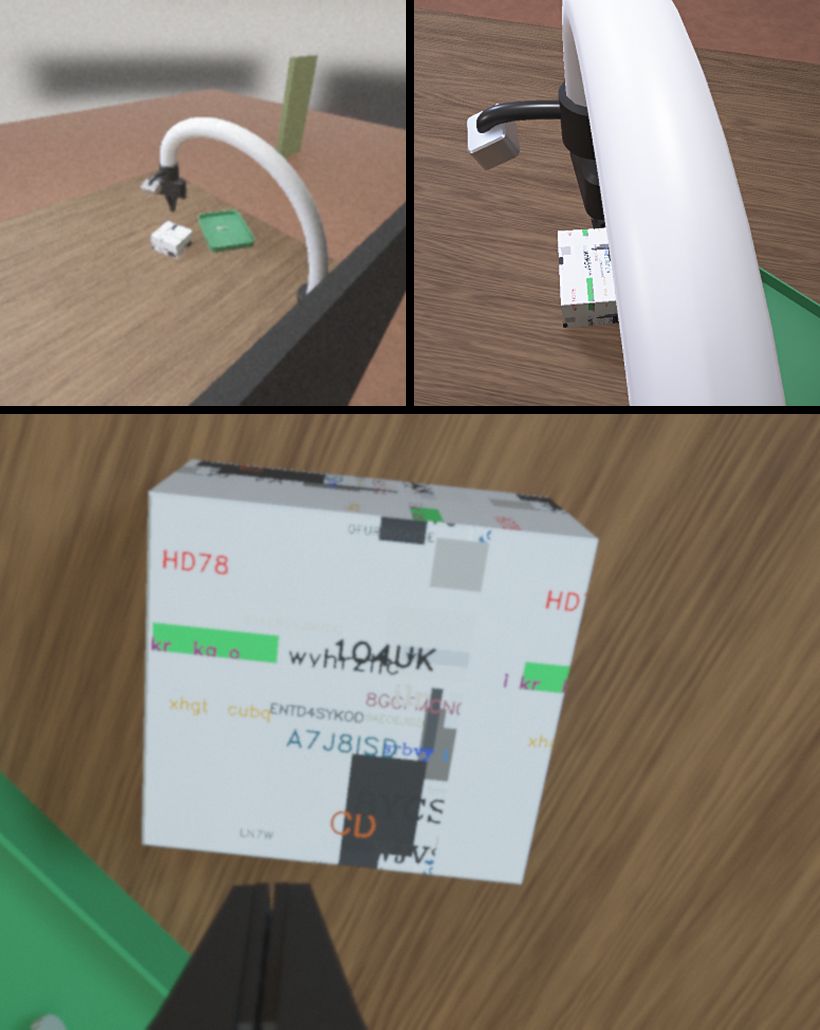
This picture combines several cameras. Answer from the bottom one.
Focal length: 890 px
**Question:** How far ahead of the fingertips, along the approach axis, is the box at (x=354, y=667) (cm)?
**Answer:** 8.3 cm

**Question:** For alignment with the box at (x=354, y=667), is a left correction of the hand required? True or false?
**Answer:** False

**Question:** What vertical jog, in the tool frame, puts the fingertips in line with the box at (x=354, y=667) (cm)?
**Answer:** Up by 0.7 cm

